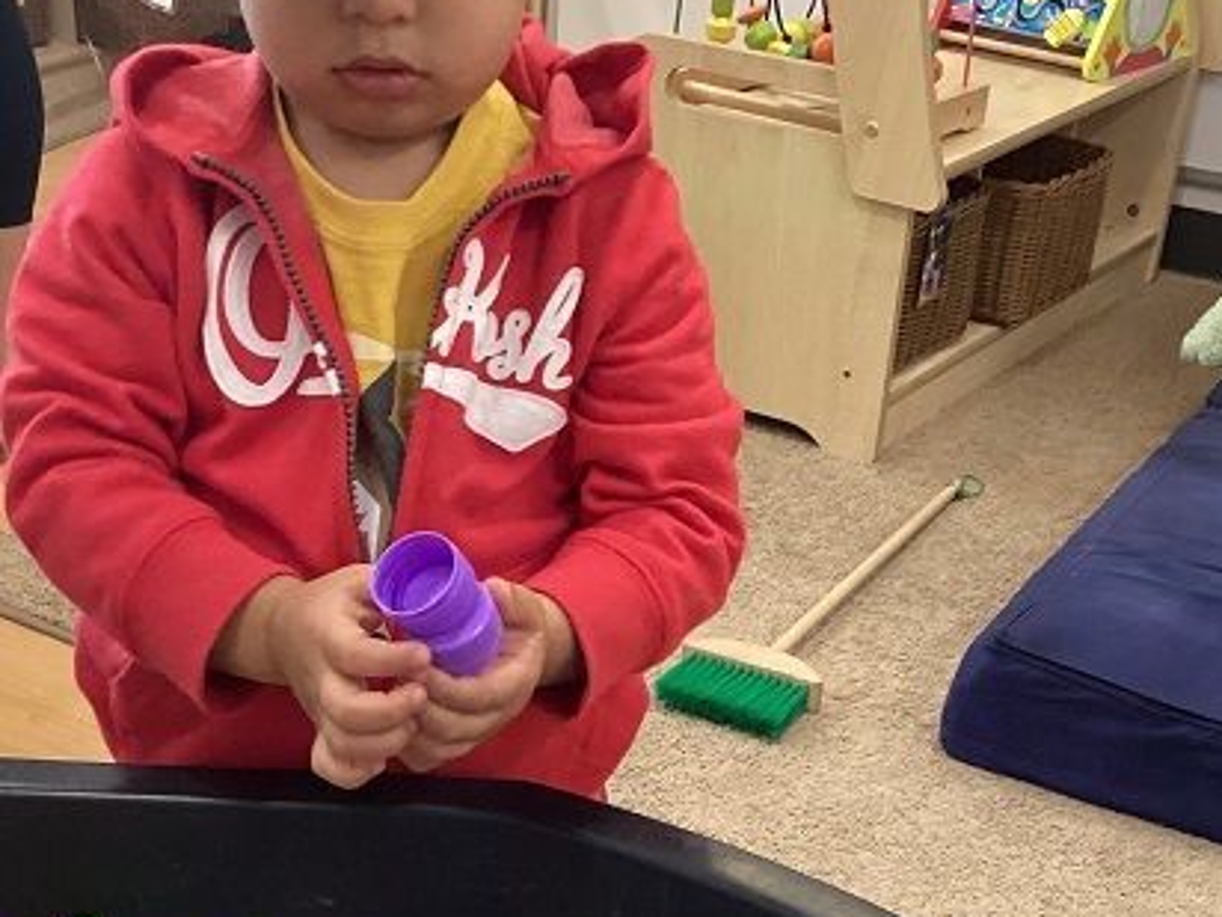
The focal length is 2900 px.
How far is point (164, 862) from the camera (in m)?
1.85
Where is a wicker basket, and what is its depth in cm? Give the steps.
Location: (941, 274)
Edge pixels: (912, 363), (968, 182)
Size in the image = √((968 - 912)² + (363 - 182)²) = 189 px
Real size ≈ 23.0 cm
Distance = focal length · real size / size in the image = 2900 · 23.0 / 189 = 352.9 cm
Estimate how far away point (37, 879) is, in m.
1.84
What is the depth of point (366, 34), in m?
1.81
